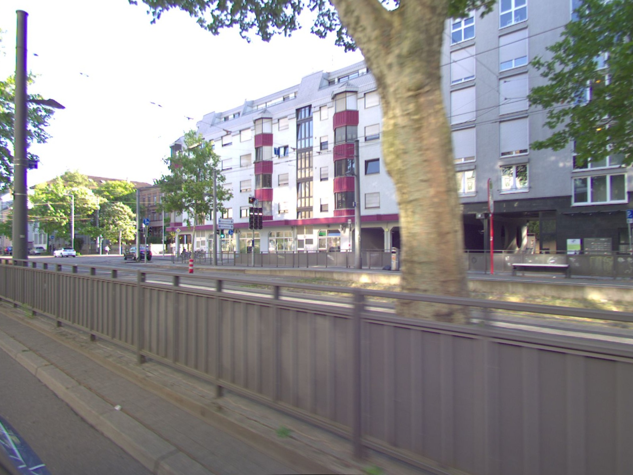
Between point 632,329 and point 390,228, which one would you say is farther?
point 390,228

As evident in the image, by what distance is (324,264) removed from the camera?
21822mm

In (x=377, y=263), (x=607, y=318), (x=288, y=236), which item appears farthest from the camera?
(x=288, y=236)

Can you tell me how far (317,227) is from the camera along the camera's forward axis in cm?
3633

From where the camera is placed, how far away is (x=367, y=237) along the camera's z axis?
35.9m

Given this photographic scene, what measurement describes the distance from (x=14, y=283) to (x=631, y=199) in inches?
1072

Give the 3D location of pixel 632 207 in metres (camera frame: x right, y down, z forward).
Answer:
(17.30, -1.62, 21.61)

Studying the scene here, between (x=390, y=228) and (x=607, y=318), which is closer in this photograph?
(x=607, y=318)

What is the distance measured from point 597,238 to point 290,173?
83.7ft

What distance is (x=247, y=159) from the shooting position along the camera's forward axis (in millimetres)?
43169

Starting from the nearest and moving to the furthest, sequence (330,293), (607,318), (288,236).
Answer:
(607,318) → (330,293) → (288,236)

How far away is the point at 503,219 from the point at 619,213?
8.71 metres

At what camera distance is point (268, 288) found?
46.9ft

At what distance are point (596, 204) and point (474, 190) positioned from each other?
7.04m

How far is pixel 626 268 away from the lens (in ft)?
42.9

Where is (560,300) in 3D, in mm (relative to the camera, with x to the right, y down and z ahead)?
(6845, 1717, 11050)

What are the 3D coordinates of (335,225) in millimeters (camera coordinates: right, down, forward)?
(1613, -1001, 33395)

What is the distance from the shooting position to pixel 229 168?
45.4 metres

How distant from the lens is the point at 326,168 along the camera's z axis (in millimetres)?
35848

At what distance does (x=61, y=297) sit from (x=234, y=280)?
1284 centimetres

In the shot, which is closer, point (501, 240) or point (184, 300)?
point (184, 300)

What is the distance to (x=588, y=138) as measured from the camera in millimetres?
13975

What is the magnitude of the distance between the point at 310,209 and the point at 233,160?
43.2 ft
